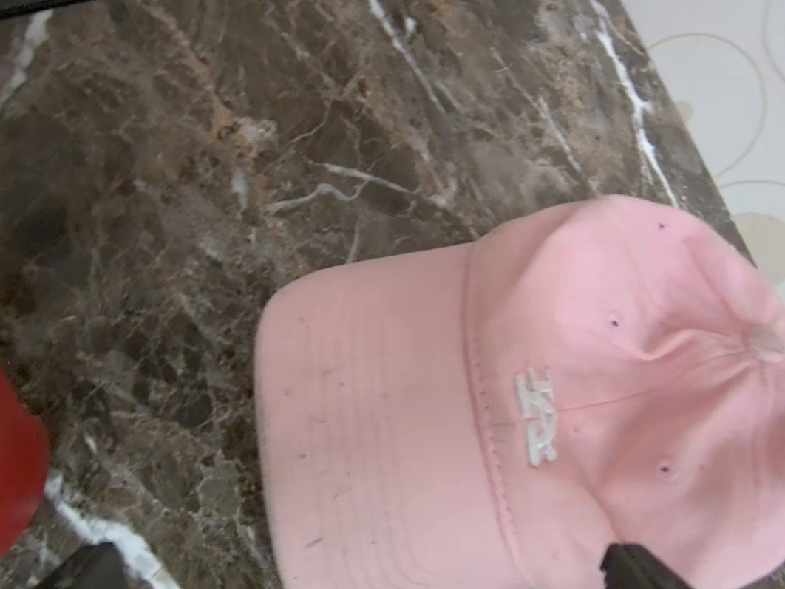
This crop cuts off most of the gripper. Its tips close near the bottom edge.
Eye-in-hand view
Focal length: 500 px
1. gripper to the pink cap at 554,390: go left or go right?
right
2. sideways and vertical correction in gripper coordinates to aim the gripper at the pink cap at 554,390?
right: 7.1 centimeters / down: 2.6 centimeters
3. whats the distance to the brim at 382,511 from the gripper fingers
6.5 centimeters
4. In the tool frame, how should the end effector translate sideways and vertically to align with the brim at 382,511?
right: 0.7 centimeters / down: 4.3 centimeters
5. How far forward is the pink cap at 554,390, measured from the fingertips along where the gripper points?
8.4 centimeters
